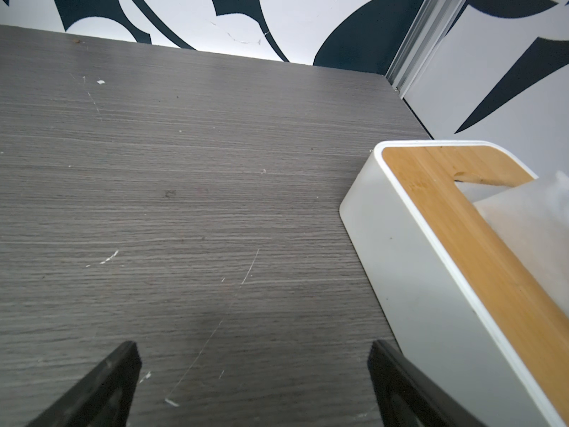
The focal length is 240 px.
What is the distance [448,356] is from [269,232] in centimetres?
12.1

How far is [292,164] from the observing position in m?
0.236

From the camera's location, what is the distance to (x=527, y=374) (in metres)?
0.102

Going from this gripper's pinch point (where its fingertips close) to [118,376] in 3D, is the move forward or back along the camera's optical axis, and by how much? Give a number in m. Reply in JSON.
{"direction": "back", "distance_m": 0.030}

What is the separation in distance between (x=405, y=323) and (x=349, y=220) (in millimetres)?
72

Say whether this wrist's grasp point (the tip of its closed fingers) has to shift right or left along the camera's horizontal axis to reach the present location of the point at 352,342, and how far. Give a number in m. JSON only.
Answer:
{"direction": "right", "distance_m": 0.050}

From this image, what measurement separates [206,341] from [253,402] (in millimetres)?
38

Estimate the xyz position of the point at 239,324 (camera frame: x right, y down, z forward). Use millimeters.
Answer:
(-27, 62, 140)

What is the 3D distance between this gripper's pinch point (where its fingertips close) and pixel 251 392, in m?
0.047

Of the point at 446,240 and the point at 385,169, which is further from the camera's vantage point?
the point at 385,169

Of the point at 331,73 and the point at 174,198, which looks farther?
the point at 331,73

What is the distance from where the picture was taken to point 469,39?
13.73 inches

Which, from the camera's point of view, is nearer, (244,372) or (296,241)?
(244,372)

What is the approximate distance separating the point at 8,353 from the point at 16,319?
0.016m

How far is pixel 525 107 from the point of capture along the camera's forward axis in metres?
0.293

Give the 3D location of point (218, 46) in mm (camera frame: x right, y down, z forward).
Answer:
(-104, -242, 364)

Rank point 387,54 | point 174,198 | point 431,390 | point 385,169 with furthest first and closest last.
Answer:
point 387,54, point 174,198, point 385,169, point 431,390

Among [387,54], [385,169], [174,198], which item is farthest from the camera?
[387,54]

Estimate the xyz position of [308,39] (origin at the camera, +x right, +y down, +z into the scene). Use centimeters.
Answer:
(3.6, -25.5, 38.4)

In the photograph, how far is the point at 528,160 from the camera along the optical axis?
0.949 feet

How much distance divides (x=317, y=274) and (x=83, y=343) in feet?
0.469

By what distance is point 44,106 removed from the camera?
20.6 cm

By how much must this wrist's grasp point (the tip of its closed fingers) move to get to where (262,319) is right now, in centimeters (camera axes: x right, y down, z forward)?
(-0.4, 0.9, 5.1)

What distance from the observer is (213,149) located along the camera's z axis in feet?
0.734

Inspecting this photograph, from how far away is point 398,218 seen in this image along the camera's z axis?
0.146 meters

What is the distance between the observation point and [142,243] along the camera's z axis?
154 millimetres

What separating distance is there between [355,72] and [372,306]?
0.378 metres
